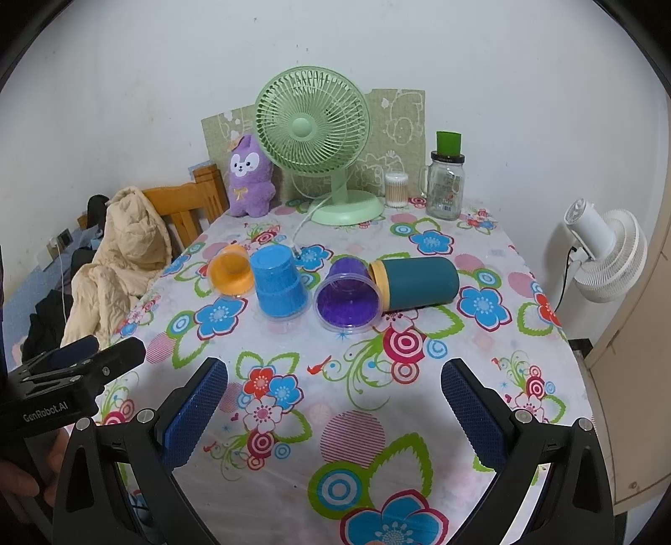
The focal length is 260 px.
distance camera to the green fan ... 0.360 m
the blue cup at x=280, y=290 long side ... 0.095 m
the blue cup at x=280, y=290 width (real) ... 0.058 m
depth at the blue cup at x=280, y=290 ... 0.306 m
